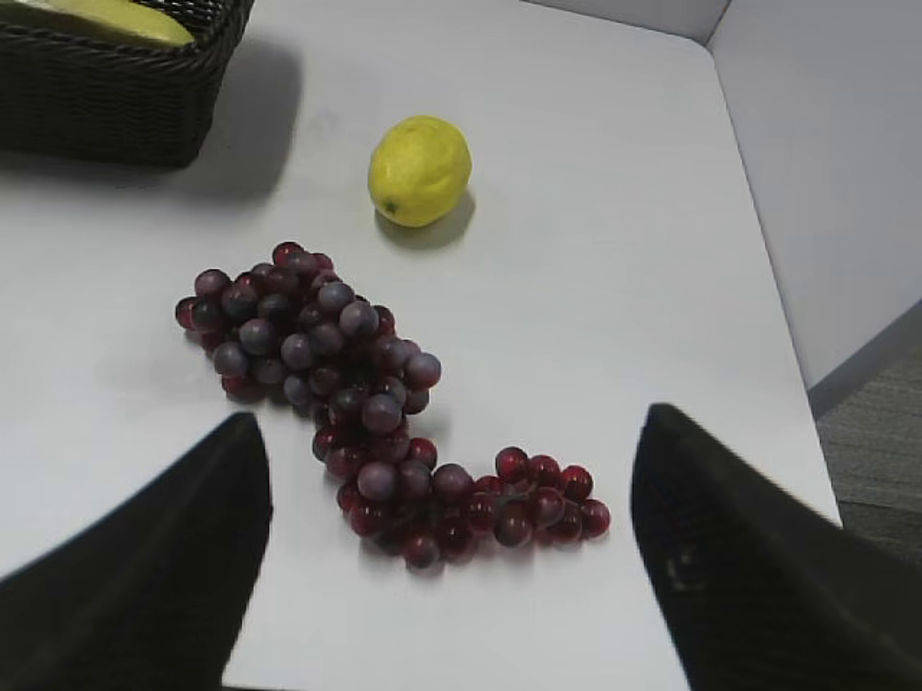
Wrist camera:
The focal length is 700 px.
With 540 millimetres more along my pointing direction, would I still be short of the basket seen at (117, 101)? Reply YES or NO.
NO
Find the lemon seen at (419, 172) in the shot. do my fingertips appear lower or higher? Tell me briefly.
The fingertips are lower in the shot.
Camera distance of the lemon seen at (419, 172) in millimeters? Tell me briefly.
The lemon seen at (419, 172) sits about 400 millimetres away.
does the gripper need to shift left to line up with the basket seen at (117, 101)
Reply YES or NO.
YES
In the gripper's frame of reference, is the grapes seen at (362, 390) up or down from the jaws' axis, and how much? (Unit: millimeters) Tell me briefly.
Move 87 millimetres down.
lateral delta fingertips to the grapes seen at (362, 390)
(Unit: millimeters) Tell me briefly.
40 millimetres to the left or so.
